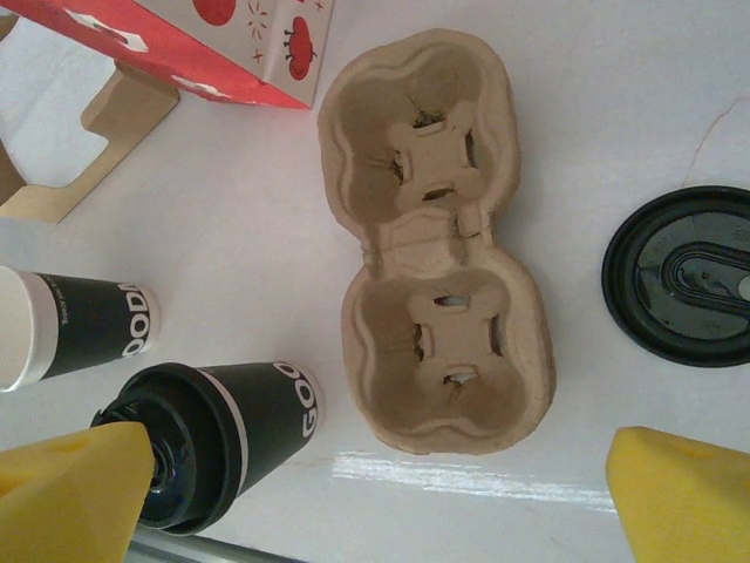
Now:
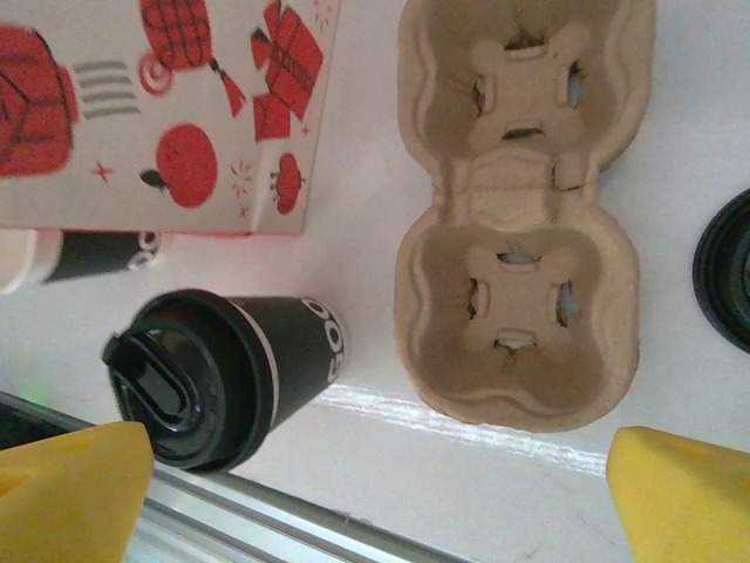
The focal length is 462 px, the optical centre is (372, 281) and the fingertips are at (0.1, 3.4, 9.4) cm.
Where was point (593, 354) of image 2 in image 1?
[517, 376]
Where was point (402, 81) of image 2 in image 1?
[326, 166]
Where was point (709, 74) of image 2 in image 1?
[579, 126]
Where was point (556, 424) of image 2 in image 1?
[492, 443]
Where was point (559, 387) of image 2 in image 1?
[496, 411]
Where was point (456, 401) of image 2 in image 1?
[407, 436]
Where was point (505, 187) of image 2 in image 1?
[418, 242]
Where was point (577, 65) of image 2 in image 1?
[471, 133]
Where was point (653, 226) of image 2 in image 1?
[562, 256]
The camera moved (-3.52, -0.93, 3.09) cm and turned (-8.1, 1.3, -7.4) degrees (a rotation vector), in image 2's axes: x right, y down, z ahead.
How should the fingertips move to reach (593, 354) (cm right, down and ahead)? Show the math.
Match in image 1: (517, 376)
Lens distortion: small
Corrected for the turn = (517, 376) rotated by (8.1, -1.3, 7.4) degrees = (494, 326)
Disparity in x = 494 - 593 = -99 px
Pixels from centre = 494 - 372 = 122 px
Depth = (focal length * move right - pixels from centre * move ahead) / disparity = (462 * (-3.52) - 122 * 3.09) / (-99) = (-1626.24 - 376.98) / (-99) = -2003.22 / (-99) = 20.2 cm
Right of the camera = (x - centre x) * depth / focal length = (593 - 372) * 20.2 / 462 = 9.7 cm
Down from the camera = (y - centre y) * depth / focal length = (354 - 281) * 20.2 / 462 = 3.2 cm
Offset = (right, down, depth) - fingertips = (9.7, 3.2, 20.2) - (0.1, 3.4, 9.4) = (9.6, -0.2, 10.8) cm
Is that point where the fingertips would close? no
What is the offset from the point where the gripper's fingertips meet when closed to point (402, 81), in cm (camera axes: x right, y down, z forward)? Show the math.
Match in image 1: (326, 166)
Lens distortion: small
Corrected for the turn = (326, 166) rotated by (8.1, -1.3, 7.4) degrees = (333, 87)
Disparity in x = 333 - 402 = -69 px
Pixels from centre = 333 - 372 = -39 px
Depth = (focal length * move right - pixels from centre * move ahead) / disparity = (462 * (-3.52) - (-39) * 3.09) / (-69) = (-1626.24 - (-120.51)) / (-69) = -1505.73 / (-69) = 21.8 cm
Right of the camera = (x - centre x) * depth / focal length = (402 - 372) * 21.8 / 462 = 1.4 cm
Down from the camera = (y - centre y) * depth / focal length = (81 - 281) * 21.8 / 462 = -9.4 cm
Offset = (right, down, depth) - fingertips = (1.4, -9.4, 21.8) - (0.1, 3.4, 9.4) = (1.3, -12.8, 12.4) cm
Is that point where the fingertips would close? no
